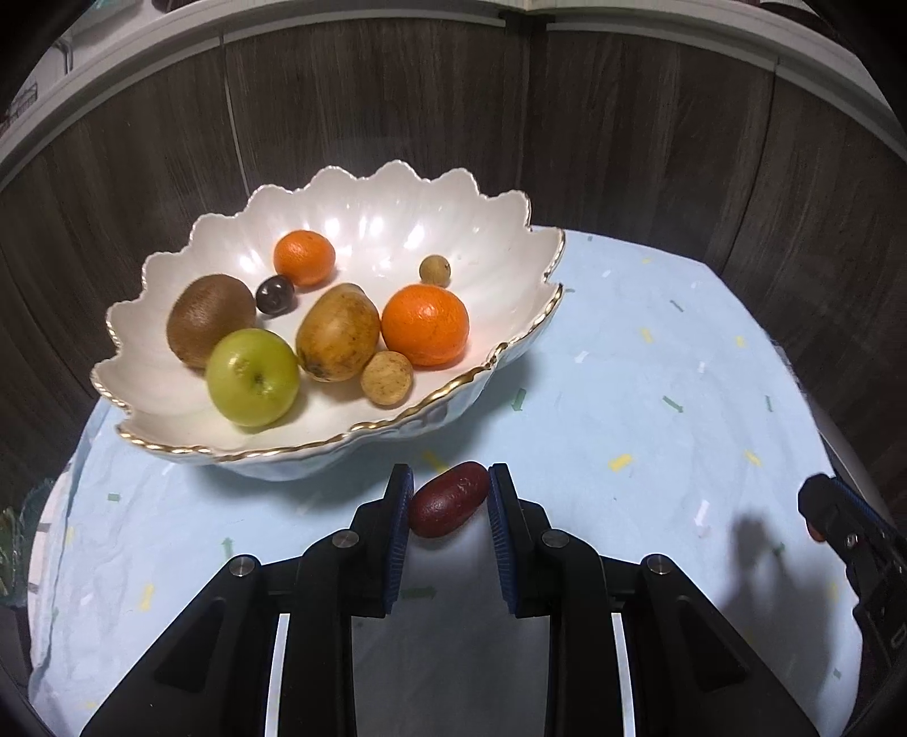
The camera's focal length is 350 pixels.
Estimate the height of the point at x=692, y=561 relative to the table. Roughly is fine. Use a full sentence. Relative to the table, the height of the point at x=692, y=561 is 0 inches.
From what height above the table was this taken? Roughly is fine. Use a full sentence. The lens's height over the table is 6 inches.
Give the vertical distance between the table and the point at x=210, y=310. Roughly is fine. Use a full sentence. Relative to the table, the height of the point at x=210, y=310 is 2 inches.
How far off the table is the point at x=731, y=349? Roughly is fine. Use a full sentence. Measured up from the table, the point at x=731, y=349 is at 0 inches.
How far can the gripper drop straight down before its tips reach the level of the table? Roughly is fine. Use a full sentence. To bring its tips level with the table, the hand must descend 1 inch.
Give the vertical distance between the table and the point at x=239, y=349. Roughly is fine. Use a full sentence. Relative to the table, the height of the point at x=239, y=349 is 2 inches.
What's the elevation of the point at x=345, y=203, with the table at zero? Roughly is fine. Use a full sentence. Measured up from the table, the point at x=345, y=203 is at 2 inches.
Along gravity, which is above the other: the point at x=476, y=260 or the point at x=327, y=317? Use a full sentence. Of the point at x=476, y=260 and the point at x=327, y=317, the point at x=327, y=317 is higher.
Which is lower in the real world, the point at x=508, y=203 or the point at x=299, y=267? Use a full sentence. Of the point at x=508, y=203 and the point at x=299, y=267, the point at x=299, y=267 is lower.
